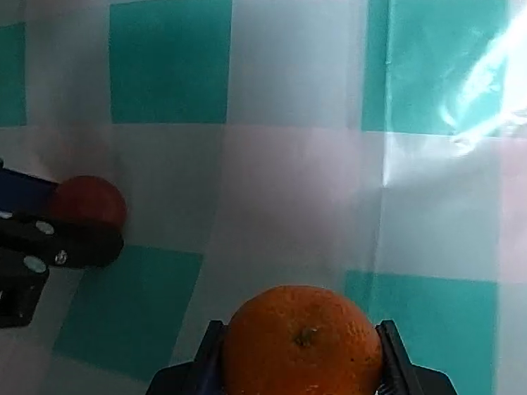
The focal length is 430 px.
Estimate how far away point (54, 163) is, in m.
0.177
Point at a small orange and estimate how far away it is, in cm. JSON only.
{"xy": [300, 358], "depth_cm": 9.6}
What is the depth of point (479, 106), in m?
0.150
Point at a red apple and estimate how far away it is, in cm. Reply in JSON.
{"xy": [81, 196], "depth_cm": 15.6}
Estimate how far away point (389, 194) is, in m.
0.156
